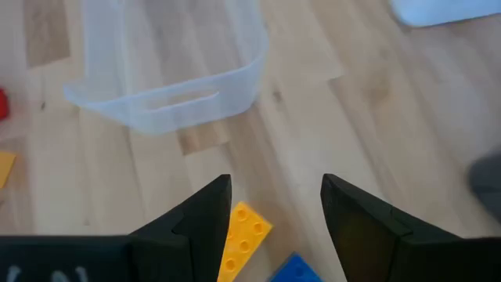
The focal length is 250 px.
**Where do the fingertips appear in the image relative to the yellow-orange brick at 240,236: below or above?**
Above.

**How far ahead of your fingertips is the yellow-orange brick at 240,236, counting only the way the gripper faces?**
Around 0.06 metres.

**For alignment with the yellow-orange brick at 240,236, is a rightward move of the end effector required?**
Nope.

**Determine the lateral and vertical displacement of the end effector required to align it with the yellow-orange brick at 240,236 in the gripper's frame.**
Left by 0.02 metres; down by 0.08 metres.

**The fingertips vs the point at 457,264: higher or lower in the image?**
Higher.

